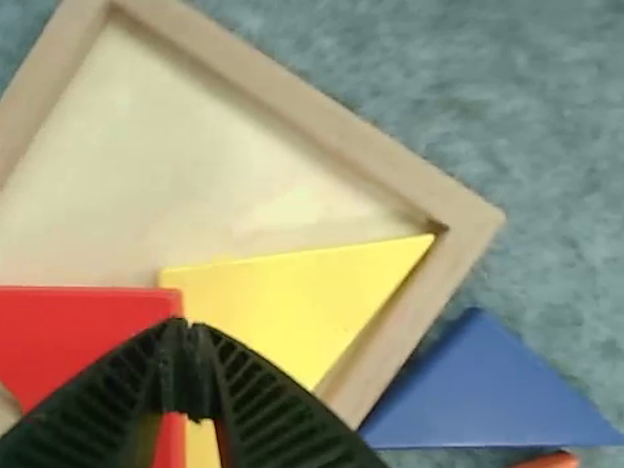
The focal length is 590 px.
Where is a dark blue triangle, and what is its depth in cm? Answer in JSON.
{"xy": [478, 391], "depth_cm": 14.5}
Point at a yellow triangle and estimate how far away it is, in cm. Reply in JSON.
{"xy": [297, 308], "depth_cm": 14.6}
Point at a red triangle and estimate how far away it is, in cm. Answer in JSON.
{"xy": [34, 335], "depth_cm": 14.9}
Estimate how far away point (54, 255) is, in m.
0.158
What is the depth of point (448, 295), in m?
0.144
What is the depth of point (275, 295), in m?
0.146
